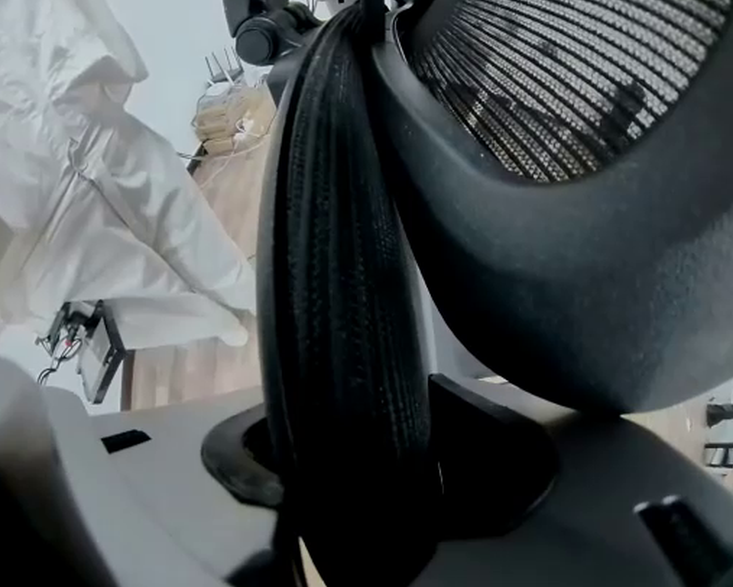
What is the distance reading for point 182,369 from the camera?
0.886m

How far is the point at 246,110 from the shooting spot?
1161 millimetres

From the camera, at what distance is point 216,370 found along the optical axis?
88.4 cm

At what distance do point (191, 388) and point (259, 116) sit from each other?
5.993 ft

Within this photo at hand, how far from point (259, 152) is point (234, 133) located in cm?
22.7

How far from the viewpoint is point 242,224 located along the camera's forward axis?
1118 mm

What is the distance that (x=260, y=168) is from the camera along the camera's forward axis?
1.200m

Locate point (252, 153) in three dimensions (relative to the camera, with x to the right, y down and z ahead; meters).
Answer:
(-0.804, -0.936, 1.227)

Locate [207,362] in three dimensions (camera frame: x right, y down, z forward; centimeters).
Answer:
(-73.3, 33.5, 88.9)

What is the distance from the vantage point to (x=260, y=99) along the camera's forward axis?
125.1cm

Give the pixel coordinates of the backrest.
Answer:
(347, 272)

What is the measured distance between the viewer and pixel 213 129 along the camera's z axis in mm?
1085

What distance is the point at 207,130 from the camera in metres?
1.090
